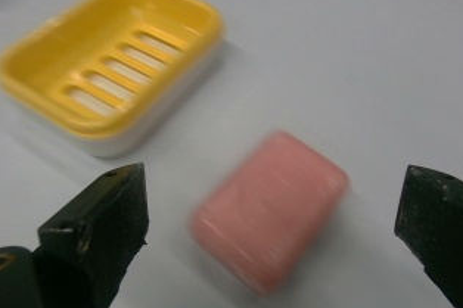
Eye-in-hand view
true width of the pink soap bar (mm): 50
lens-to-yellow slotted soap dish distance (mm): 219
longest side of the pink soap bar (mm): 75
